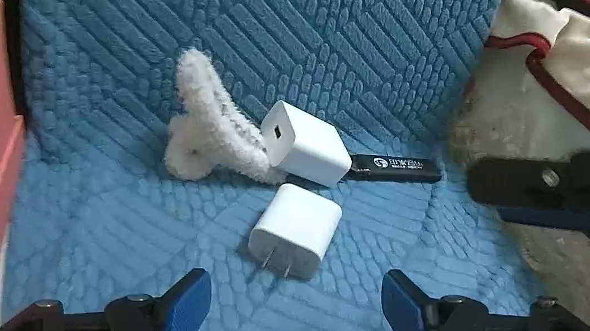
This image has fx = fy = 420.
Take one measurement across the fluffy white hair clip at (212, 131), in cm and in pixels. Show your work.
Actual size ~ 6.1 cm
Edges: (165, 164), (240, 112)
Apparent size = sqrt((240 - 165)**2 + (164 - 112)**2) = 91 px
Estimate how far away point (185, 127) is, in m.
0.260
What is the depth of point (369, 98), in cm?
32.9
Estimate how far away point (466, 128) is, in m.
0.365
